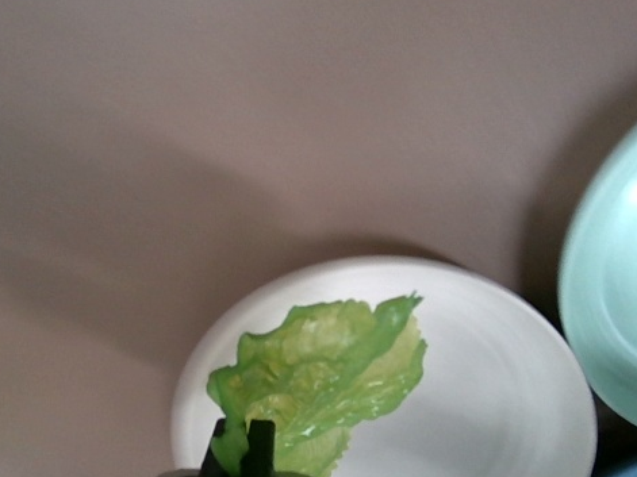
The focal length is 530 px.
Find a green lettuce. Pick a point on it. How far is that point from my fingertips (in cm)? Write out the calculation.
Where the fingertips would meet: at (243, 470), depth ≈ 16.4 cm
Green lettuce: at (326, 374), depth ≈ 16.7 cm
Ahead = object depth - fingertip depth = 16.7 - 16.4 = 0.3 cm
Right of the fingertips ≈ 2.6 cm
Down from the fingertips ≈ -3.0 cm
Total distance = √(ahead² + right² + down²) = √(0.3² + 2.6² + (-3.0)²) = 4.0 cm
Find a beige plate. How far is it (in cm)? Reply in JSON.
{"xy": [488, 456], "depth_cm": 30.4}
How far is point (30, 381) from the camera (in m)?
0.334
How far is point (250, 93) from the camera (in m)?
0.264
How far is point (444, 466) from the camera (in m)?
0.311
